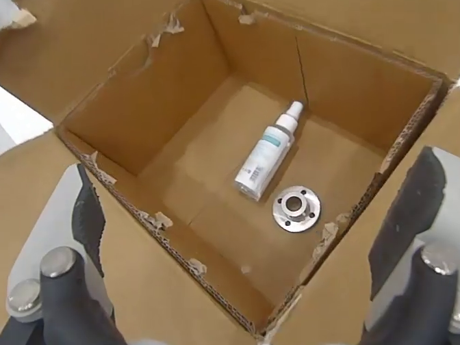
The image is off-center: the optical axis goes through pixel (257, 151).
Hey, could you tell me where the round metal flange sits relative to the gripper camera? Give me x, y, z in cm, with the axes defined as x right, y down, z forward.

(5.4, 6.7, 38.7)

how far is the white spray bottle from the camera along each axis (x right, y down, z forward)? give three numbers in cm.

(2.1, -0.2, 39.9)

